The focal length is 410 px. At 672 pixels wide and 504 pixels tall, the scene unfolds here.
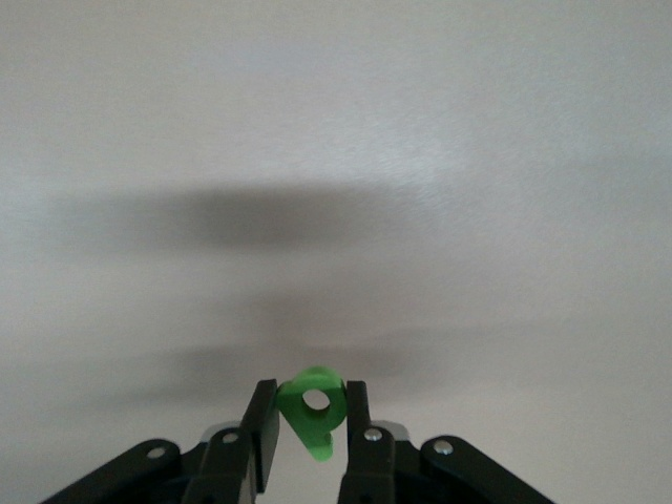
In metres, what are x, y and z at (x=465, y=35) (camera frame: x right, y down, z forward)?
(0.055, -0.095, 0.174)

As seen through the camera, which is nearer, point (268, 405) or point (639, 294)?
point (268, 405)

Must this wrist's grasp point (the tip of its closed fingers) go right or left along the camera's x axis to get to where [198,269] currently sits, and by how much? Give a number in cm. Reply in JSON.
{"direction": "left", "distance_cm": 5.4}

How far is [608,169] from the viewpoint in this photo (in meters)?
0.184

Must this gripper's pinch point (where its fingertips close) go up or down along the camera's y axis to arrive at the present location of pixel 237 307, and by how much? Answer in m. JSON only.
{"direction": "up", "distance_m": 0.034}

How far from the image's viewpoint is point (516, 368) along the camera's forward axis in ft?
0.651

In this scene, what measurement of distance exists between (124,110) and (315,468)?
19.3cm

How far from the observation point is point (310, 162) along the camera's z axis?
0.183m

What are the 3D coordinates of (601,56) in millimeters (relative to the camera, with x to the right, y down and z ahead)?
(115, -87, 176)

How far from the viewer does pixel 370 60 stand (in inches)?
6.93

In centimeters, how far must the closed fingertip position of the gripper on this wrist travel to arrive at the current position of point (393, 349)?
5.1

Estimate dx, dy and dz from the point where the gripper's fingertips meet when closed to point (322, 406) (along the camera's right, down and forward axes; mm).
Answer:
(3, 14, 31)

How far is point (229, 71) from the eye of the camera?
0.579ft

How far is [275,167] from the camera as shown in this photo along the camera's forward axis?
0.600 feet

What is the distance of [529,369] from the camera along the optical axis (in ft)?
0.651

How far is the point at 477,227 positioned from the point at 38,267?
206 millimetres

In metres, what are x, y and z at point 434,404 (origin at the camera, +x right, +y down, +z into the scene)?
(0.047, 0.075, 0.201)

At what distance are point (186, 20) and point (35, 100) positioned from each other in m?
0.076

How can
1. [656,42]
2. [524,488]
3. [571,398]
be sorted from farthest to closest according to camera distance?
[571,398], [656,42], [524,488]

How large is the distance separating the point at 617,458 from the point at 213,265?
0.737 feet

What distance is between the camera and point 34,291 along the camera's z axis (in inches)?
7.51

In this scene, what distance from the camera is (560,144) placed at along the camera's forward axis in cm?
18.2

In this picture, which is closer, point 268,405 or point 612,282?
point 268,405

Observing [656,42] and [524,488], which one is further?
[656,42]

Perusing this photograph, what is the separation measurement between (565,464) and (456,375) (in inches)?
3.00

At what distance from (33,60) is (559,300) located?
0.261 metres

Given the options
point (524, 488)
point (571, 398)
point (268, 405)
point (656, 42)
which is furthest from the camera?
point (571, 398)
